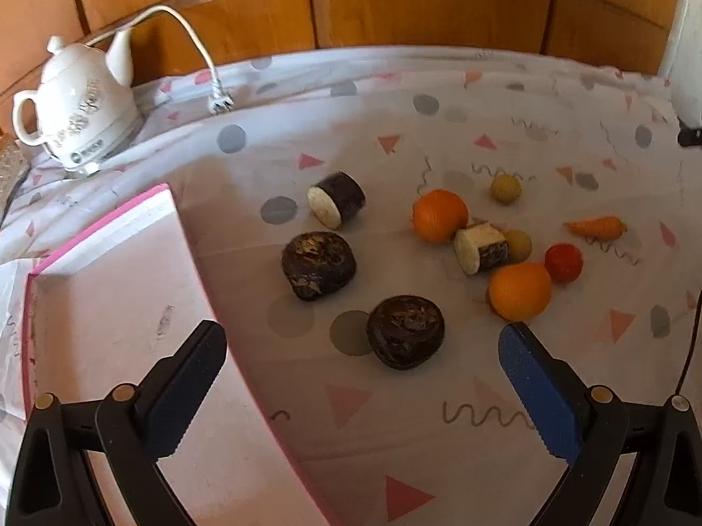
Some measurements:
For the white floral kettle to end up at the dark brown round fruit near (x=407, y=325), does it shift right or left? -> Right.
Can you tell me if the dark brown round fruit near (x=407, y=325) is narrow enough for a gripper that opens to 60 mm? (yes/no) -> Yes.
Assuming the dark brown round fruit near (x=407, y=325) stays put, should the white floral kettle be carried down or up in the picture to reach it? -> Down.
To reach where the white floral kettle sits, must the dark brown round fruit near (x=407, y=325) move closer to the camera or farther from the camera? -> Farther.
